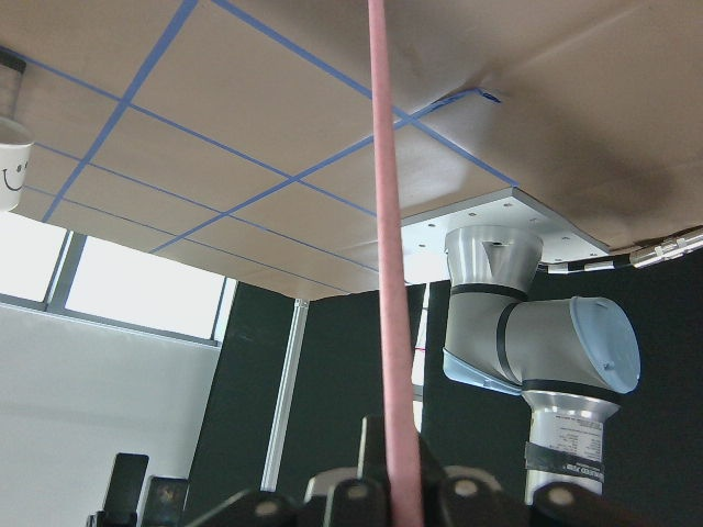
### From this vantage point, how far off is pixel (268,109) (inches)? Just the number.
22.4

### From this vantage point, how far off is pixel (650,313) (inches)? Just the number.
44.6

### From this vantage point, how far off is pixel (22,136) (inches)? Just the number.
21.6

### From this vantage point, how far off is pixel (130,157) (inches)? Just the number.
29.3

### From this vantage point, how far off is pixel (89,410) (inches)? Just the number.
91.8

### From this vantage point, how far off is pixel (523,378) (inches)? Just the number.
26.3

